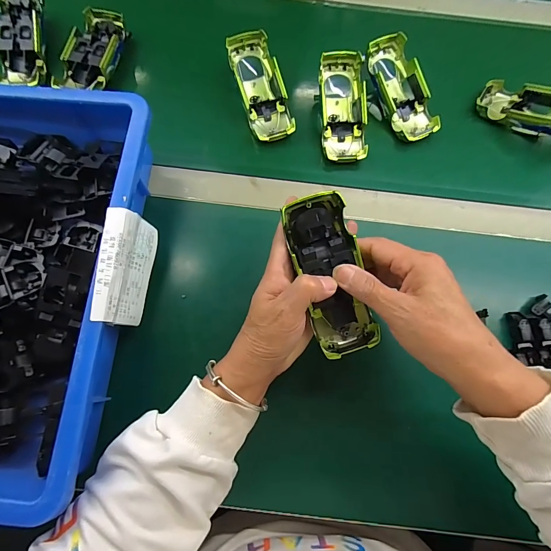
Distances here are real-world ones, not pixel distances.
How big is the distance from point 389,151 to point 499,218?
0.504ft

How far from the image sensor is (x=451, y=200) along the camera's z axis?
39.2 centimetres

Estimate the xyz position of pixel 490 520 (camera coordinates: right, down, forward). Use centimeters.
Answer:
(18.3, 20.8, 28.0)

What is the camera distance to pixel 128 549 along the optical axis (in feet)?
0.756

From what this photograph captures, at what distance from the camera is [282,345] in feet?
0.825

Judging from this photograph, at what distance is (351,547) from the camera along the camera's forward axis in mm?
302

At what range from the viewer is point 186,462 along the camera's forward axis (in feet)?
0.802

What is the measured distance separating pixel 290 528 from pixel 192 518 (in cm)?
13.2

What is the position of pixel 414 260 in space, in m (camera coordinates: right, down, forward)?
(0.102, -0.011, 0.241)

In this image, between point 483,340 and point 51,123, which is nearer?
point 483,340

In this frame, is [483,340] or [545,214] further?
[545,214]

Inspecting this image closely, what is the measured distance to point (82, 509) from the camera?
9.57 inches

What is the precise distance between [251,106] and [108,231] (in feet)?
0.790

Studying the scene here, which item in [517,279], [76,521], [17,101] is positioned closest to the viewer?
[76,521]

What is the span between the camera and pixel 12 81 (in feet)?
1.402

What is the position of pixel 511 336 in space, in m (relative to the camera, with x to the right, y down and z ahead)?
(0.247, 0.064, 0.344)

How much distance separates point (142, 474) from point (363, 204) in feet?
1.096

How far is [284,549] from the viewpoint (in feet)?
0.958

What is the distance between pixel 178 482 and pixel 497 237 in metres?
0.409

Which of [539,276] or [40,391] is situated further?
[539,276]

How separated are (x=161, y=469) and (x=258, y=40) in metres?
0.478

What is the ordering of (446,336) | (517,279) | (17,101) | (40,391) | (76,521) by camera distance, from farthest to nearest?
1. (517,279)
2. (17,101)
3. (40,391)
4. (76,521)
5. (446,336)

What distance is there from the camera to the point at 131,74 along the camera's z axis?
0.466 metres
